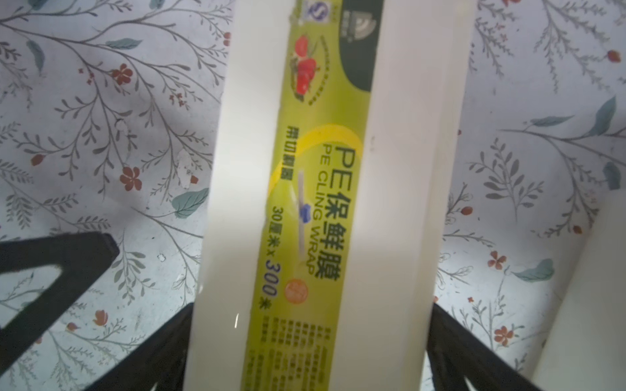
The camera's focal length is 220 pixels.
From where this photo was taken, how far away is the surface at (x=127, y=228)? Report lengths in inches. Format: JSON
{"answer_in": 6.8}
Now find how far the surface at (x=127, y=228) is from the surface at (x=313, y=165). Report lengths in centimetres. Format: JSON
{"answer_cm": 17.7}
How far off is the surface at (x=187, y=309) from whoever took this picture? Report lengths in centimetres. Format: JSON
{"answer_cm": 8.8}
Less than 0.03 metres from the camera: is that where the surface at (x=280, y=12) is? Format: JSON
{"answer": false}
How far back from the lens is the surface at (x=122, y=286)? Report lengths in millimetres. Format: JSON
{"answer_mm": 175}
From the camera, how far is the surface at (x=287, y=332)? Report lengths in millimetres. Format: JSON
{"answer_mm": 81}
